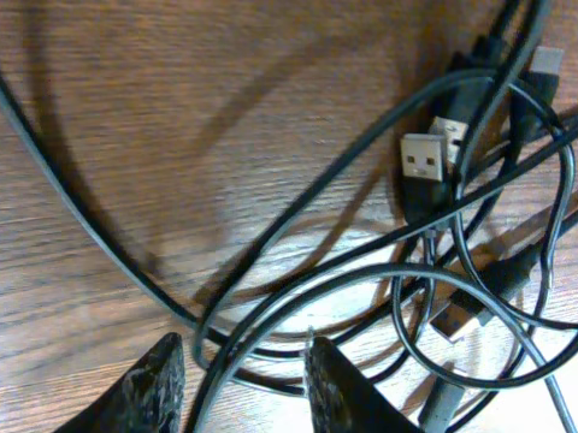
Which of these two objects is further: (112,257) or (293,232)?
(293,232)

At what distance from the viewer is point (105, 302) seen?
0.102 meters

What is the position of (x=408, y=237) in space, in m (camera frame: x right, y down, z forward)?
(0.041, 0.007, 0.138)

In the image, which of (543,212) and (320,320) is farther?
(543,212)

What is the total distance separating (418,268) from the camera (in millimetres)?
132

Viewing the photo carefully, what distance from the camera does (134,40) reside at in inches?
3.23

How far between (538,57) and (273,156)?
91mm

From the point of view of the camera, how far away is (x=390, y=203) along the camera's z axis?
0.130 metres

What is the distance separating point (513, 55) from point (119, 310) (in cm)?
13.5

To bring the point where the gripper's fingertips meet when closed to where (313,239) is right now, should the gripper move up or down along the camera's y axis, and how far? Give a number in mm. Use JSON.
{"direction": "up", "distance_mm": 27}

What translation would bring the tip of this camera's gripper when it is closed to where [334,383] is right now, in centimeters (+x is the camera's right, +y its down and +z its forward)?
(1.8, -0.3, -2.1)

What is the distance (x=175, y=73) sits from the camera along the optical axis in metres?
0.088

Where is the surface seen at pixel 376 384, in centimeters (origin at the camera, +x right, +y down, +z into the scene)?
(3.6, 7.0, 16.5)

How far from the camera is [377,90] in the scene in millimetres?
112

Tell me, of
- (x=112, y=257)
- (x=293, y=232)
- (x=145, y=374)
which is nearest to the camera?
(x=145, y=374)

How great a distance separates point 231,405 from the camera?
0.448ft

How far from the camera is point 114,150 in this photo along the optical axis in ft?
0.292

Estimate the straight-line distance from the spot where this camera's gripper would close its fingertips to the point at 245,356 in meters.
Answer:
0.030

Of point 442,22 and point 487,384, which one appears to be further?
point 487,384

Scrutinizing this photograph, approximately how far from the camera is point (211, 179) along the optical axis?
0.101 m

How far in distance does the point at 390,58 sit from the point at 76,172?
0.285 ft

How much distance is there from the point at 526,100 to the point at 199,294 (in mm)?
117

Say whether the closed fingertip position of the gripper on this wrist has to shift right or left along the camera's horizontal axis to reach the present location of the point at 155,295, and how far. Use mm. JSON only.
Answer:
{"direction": "left", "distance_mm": 28}

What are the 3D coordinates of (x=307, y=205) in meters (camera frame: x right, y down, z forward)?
(0.005, -0.003, 0.117)

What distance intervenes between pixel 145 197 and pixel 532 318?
0.167 metres

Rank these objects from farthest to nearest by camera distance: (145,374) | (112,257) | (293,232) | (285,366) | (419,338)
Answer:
(419,338) → (285,366) → (293,232) → (112,257) → (145,374)

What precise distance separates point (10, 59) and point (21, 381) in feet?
0.276
